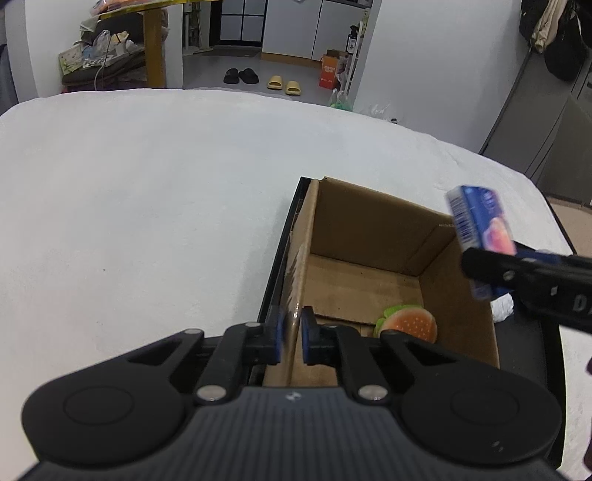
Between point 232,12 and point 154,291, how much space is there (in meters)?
3.25

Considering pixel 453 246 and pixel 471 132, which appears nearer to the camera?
pixel 453 246

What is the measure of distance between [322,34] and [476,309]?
2623 millimetres

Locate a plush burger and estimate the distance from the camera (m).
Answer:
(411,322), 0.208 m

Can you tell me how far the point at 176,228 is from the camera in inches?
11.76

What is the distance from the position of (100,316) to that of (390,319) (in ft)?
0.89

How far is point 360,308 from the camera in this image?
0.797 ft

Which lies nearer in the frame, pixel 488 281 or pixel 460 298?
pixel 488 281

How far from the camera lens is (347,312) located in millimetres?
237

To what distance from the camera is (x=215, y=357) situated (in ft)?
0.25

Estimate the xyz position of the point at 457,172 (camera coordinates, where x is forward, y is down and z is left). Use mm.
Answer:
(491, -155, -348)

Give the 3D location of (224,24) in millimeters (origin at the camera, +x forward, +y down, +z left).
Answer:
(2260, -2464, 745)

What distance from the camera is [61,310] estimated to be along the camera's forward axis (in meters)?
0.21

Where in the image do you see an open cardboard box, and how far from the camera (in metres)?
[370, 229], 0.240 metres

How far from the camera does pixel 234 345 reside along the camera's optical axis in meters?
0.09

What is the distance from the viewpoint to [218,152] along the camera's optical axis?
0.40m

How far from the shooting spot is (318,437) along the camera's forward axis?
1.78 inches

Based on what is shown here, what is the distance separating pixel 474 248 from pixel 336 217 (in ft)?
0.41

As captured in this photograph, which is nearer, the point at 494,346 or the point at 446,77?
the point at 494,346
